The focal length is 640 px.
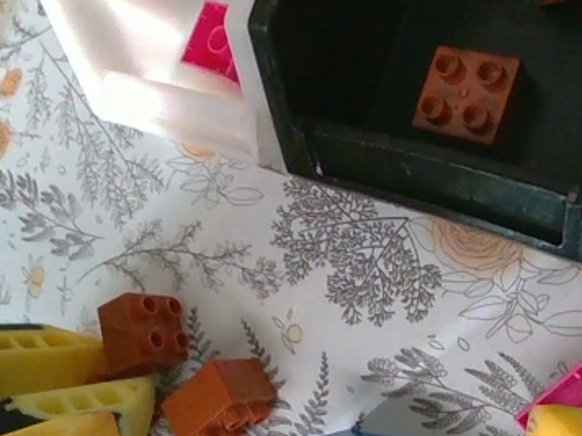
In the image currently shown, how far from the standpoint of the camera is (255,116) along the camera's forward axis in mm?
235

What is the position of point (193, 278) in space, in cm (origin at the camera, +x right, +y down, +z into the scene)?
(-4.5, 2.8, 30.3)

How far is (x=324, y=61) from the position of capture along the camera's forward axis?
22.6 cm

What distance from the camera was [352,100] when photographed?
0.247 metres

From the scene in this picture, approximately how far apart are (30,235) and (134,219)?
85 mm

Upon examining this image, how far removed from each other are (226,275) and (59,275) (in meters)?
0.116

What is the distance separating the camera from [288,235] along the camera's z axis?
27.9 cm

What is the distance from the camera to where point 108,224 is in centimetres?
34.2

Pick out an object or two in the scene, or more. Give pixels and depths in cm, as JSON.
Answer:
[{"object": "black container", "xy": [442, 175], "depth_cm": 20.1}]

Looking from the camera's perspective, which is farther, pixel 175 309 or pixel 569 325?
pixel 175 309

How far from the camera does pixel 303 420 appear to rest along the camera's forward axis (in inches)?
10.23

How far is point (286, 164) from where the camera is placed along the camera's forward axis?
24.1 centimetres

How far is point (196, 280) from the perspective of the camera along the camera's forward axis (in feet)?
0.993

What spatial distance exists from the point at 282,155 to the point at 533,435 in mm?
164

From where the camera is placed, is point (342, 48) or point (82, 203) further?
point (82, 203)

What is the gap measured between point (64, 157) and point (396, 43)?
0.210 m

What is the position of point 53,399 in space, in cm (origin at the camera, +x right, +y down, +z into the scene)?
(-8.8, 6.7, 24.0)

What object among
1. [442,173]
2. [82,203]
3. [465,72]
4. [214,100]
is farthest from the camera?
[82,203]
